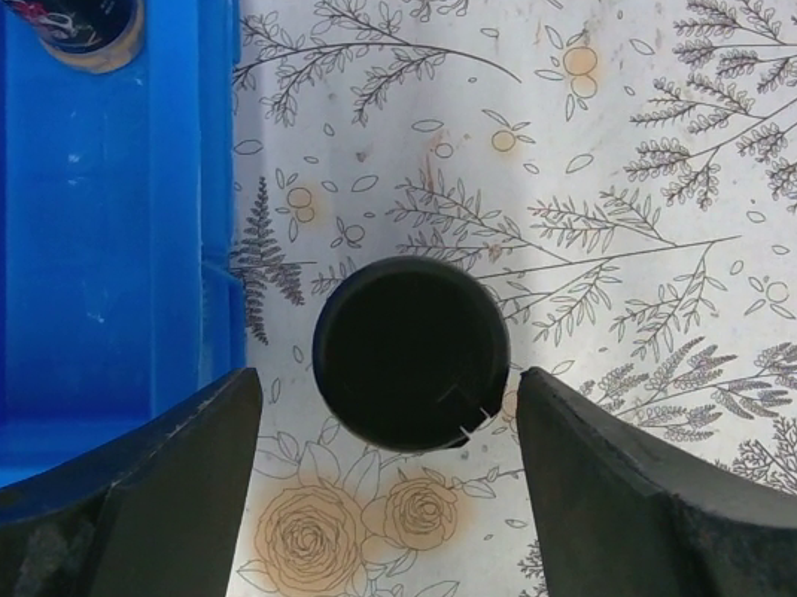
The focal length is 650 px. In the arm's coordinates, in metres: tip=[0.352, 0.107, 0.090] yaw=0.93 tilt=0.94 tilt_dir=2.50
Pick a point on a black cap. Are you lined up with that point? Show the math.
Black cap: at (411, 341)
Spot straight below the gripper: (385, 382)
Error right in the image ≈ 0.006 m
Error up in the image ≈ 0.009 m
Image right, in the arm's axes = (cos(yaw), sin(yaw)) = (cos(0.93), sin(0.93)) = (0.598, 0.802)
Image up, in the arm's axes = (-sin(yaw), cos(yaw)) = (-0.802, 0.598)
Move = error right × image right + error up × image up = 0.006 × (0.598, 0.802) + 0.009 × (-0.802, 0.598) = (-0.004, 0.010) m
Goal = tip + move = (0.352, 0.107) + (-0.004, 0.010) = (0.348, 0.117) m
Length of the move = √((-0.004)² + 0.010²) = 0.011 m
Lined up (within 0.02 m)? 0.011 < 0.02, so yes
